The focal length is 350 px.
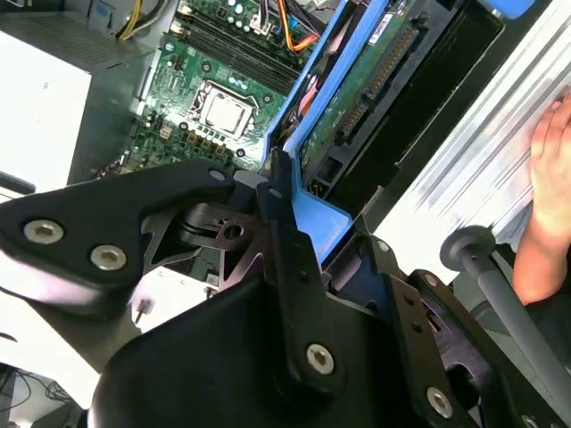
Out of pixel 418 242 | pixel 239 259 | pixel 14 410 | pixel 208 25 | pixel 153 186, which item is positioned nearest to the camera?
pixel 153 186

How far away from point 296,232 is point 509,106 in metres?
0.449

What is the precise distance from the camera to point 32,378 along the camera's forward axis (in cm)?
184.5

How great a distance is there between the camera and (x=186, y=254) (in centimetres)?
10.3

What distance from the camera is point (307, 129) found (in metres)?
0.155

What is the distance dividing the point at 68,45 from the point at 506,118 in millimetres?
477

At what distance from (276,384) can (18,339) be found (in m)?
0.051

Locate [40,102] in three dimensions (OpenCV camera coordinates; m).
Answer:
(-0.188, -0.085, 0.269)

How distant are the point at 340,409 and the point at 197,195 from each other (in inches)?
2.47

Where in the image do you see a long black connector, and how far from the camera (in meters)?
(384, 67), 0.120 meters

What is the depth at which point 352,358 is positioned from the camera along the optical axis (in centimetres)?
7.5

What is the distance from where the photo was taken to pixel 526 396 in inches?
3.31

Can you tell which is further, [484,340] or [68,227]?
[484,340]

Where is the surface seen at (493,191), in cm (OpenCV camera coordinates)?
(29.1, -2.9, 48.6)

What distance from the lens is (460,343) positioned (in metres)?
0.099

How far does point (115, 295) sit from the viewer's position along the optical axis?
64 mm

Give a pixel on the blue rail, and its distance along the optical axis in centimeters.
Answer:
(314,224), 13.5 centimeters

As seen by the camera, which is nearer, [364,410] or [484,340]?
[364,410]

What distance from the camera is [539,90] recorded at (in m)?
0.418
